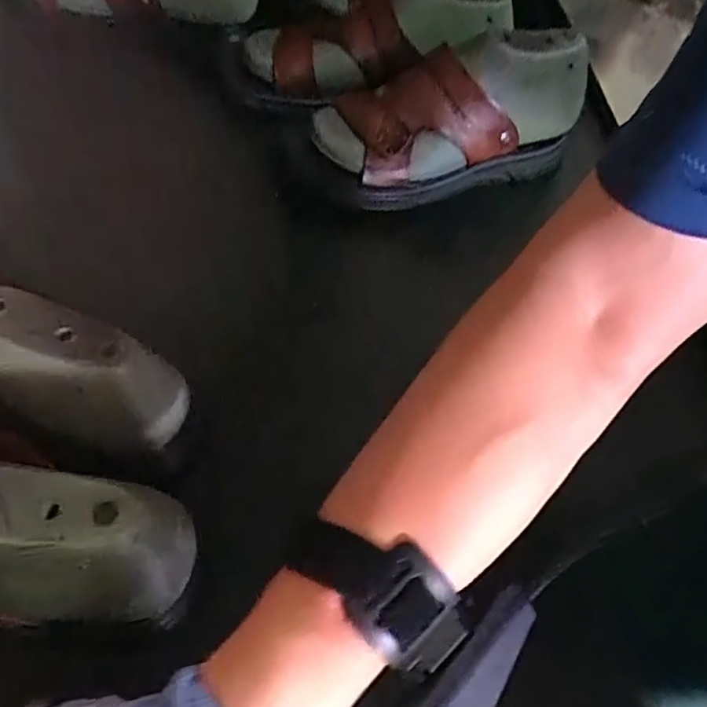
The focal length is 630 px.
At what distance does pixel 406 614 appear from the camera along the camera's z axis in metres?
0.223

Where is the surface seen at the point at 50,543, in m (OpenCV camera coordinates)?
(-0.140, 0.088, 0.289)

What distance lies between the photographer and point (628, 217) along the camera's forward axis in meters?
0.238

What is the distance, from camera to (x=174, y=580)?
0.334m

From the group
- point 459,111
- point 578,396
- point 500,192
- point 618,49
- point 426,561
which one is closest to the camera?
point 426,561

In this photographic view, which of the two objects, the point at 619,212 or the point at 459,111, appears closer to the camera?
the point at 619,212

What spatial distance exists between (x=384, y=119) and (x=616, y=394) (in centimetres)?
39.4

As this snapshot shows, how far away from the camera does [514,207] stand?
670 mm

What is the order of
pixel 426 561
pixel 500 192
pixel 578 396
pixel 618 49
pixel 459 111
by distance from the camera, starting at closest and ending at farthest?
1. pixel 426 561
2. pixel 578 396
3. pixel 459 111
4. pixel 500 192
5. pixel 618 49

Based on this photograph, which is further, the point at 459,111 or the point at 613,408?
the point at 459,111

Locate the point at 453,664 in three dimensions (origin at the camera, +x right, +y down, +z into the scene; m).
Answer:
(0.039, 0.120, 0.242)

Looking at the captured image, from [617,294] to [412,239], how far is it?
0.413m

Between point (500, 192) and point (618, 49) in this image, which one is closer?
point (500, 192)

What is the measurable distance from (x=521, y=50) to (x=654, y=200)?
1.312 ft

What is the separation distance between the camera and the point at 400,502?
23.6cm

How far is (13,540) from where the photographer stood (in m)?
0.287

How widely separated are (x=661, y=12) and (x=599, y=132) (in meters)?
0.319

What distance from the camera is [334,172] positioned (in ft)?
1.879

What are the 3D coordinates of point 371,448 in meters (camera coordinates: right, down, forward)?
(0.008, 0.040, 0.263)

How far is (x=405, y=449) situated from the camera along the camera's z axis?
0.247m

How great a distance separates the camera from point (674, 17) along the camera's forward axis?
83.4cm

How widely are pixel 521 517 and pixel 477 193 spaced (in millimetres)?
449
